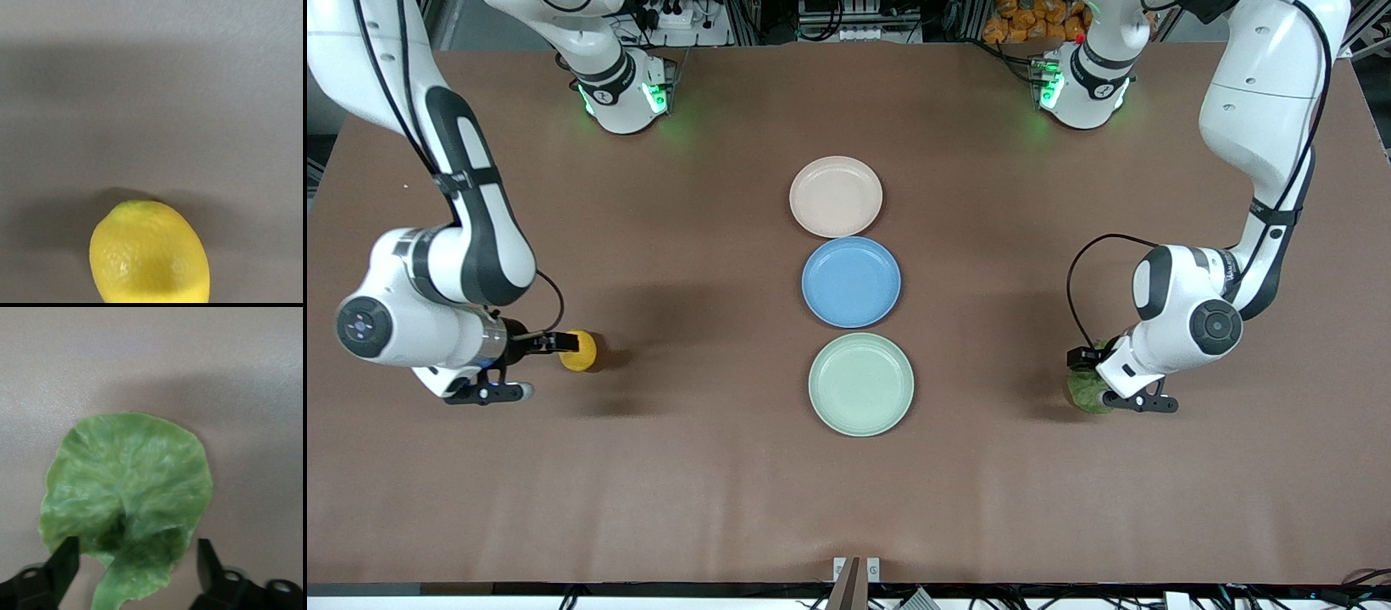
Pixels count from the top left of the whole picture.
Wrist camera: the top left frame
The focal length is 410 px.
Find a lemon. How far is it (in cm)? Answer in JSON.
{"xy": [150, 283], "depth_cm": 22.1}
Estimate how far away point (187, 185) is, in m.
0.261
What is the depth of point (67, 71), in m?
0.243
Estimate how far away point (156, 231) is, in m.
0.228
